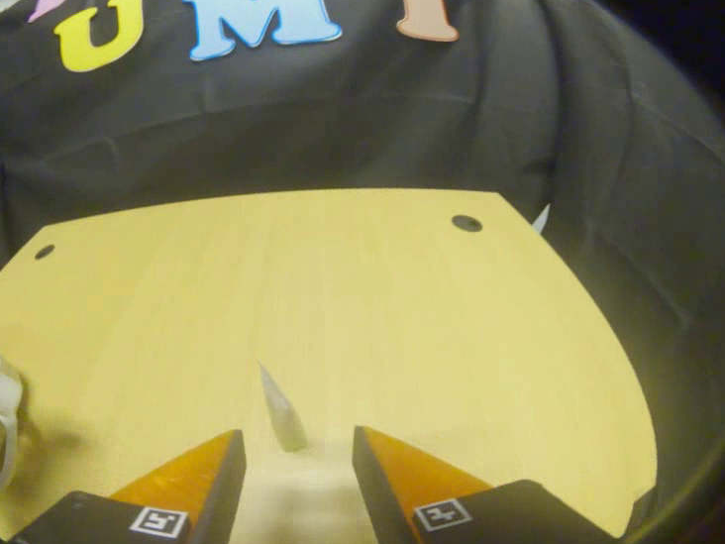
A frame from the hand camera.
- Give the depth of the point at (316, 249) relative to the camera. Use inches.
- I'd estimate 18.0 inches.
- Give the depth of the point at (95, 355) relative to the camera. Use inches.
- I'd estimate 10.3 inches.
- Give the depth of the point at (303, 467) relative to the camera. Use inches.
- I'd estimate 8.2 inches.
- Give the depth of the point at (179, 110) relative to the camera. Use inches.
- I'd estimate 21.9 inches.
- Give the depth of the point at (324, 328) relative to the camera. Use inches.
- I'd estimate 13.3 inches.
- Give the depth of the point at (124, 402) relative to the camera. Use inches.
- I'd estimate 8.8 inches.
